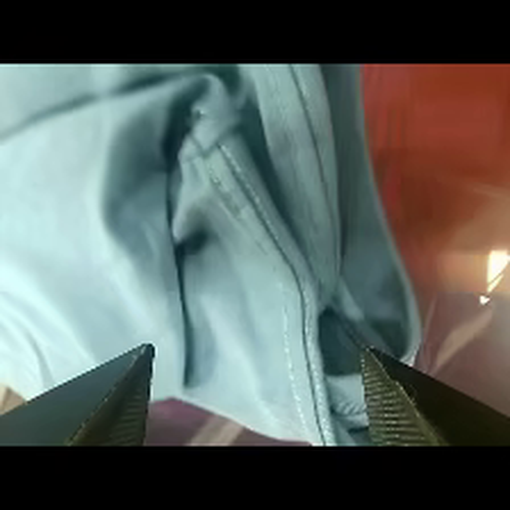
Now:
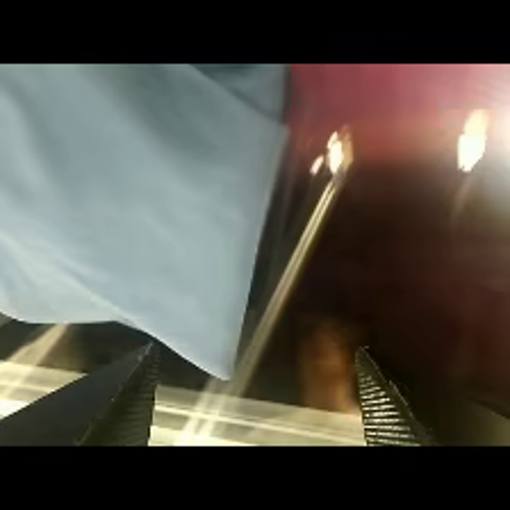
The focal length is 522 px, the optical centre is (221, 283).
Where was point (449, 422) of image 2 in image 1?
on the gripper
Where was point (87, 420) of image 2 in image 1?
on the gripper
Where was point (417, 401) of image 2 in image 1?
on the gripper
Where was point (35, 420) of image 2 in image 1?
on the gripper
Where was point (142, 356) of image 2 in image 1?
on the gripper
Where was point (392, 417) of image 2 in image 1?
on the gripper
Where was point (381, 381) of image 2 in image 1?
on the gripper
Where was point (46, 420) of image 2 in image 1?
on the gripper
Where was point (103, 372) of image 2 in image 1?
on the gripper
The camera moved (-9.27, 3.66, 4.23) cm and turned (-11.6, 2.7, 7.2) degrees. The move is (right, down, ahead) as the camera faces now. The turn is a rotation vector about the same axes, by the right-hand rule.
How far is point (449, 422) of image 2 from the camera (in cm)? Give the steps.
Match in image 1: it moves with the camera, so can't triangulate
Depth by eye ≈ 11.4 cm
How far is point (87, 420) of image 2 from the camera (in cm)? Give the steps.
Match in image 1: it moves with the camera, so can't triangulate
Depth by eye ≈ 11.4 cm
